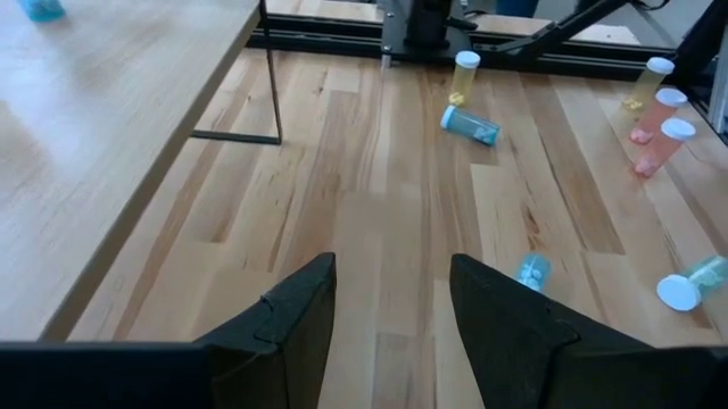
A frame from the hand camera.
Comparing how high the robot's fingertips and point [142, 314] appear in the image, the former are higher.
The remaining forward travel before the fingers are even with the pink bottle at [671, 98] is 31.0 cm.
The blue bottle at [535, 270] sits 22.6 cm from the gripper's fingertips.
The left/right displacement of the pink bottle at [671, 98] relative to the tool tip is 31.4 cm to the right.
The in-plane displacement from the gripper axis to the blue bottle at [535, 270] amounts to 12.4 cm to the right and 9.3 cm down.
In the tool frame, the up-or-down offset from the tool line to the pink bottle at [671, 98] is 3.3 cm up.
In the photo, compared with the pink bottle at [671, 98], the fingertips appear lower.
